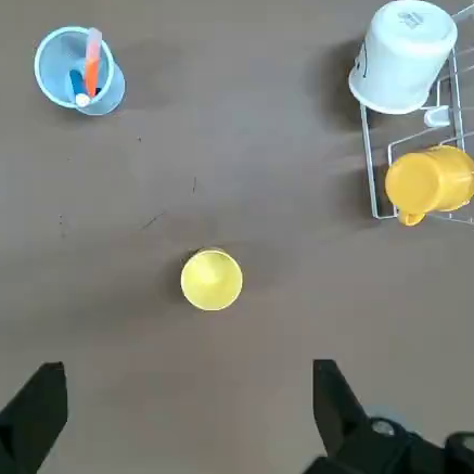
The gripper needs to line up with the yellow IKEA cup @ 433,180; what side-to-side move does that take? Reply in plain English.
23.0 cm to the right, approximately.
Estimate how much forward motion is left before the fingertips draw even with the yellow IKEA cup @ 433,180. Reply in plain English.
Around 28.2 cm forward.
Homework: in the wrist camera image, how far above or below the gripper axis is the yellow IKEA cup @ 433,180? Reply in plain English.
5.8 cm up in the wrist view.
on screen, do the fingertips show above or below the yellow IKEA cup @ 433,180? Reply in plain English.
In the photo, the fingertips are below the yellow IKEA cup @ 433,180.
